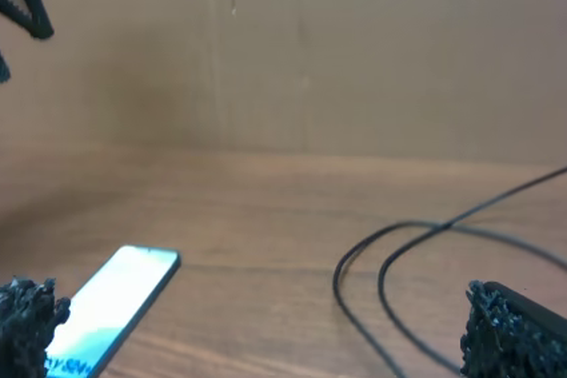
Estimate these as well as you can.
The distance separating the phone at (112, 301) from the fingertips is 13.6 in.
